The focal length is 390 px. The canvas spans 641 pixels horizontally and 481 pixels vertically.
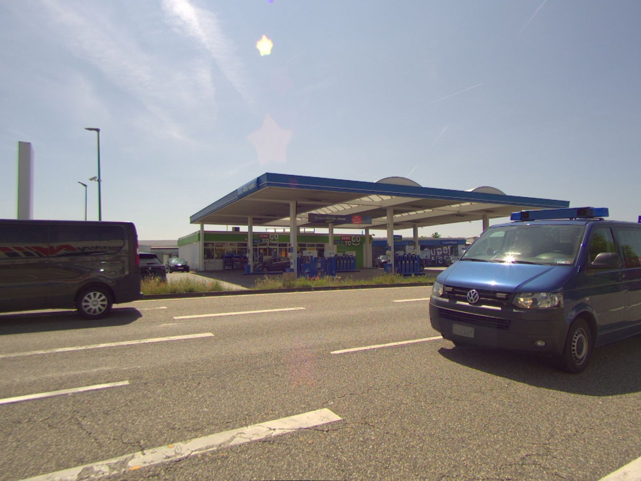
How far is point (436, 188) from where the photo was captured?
26188 millimetres

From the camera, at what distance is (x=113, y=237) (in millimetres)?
9391

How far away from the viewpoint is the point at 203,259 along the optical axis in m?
38.3

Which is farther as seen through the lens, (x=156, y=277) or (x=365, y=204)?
(x=365, y=204)

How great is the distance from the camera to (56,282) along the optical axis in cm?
735

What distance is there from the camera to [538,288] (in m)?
5.52

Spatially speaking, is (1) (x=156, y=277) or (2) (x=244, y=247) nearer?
(1) (x=156, y=277)

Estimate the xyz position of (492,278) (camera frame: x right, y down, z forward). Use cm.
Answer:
(253, 54, 594)

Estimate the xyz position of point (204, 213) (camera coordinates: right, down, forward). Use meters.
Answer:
(-11.26, -2.57, 37.83)

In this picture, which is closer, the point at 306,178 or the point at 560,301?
the point at 560,301

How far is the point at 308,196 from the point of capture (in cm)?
2695

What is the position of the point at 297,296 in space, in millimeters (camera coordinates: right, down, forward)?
(-619, 1416, 10471)

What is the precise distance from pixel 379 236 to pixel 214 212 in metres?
26.6

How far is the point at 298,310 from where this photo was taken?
8079mm

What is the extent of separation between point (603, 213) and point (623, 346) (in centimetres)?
197

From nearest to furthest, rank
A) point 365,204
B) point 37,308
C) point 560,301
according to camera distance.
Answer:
point 560,301 → point 37,308 → point 365,204

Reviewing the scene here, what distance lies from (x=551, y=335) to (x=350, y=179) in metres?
18.2

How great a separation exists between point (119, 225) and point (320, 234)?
3721 cm

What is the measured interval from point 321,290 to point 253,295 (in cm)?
234

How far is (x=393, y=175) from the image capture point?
2480 cm

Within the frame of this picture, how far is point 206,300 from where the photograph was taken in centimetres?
917

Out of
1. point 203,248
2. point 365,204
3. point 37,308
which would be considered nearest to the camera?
point 37,308

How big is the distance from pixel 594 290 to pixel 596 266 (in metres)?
0.31
